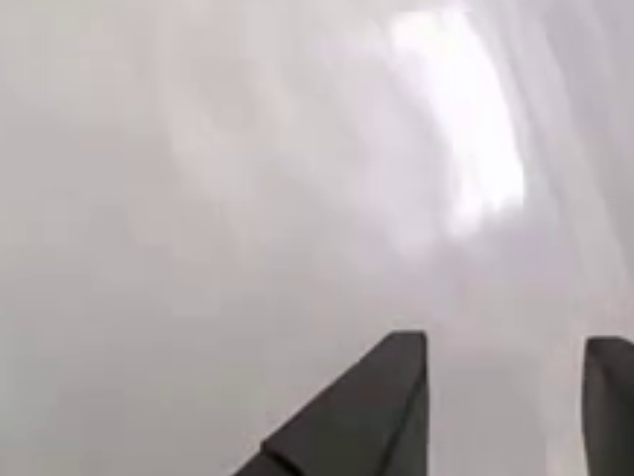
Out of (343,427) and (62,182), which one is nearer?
(343,427)

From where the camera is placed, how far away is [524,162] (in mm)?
212

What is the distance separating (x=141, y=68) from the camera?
8.30 inches

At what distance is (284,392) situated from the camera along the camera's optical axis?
0.20 meters

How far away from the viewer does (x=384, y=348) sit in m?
0.10

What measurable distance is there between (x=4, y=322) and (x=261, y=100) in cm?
7.2

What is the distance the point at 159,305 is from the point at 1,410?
0.124ft

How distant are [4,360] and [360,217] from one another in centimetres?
8.0

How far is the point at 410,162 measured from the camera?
211 millimetres

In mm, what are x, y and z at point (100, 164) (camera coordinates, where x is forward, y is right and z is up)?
(208, -46, 16)

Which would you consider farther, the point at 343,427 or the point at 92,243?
the point at 92,243

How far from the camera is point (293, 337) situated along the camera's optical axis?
0.674 ft

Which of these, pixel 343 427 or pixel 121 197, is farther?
pixel 121 197

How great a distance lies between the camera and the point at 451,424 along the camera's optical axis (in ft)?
0.67

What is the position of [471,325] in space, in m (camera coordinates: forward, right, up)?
(0.207, 0.035, -0.019)

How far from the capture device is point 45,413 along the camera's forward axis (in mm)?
202

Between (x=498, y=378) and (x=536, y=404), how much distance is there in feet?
0.03

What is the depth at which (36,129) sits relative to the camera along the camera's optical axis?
0.21 meters

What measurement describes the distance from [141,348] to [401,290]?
0.186ft

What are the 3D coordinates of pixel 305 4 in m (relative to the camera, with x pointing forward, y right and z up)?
(0.214, -0.002, 0.053)
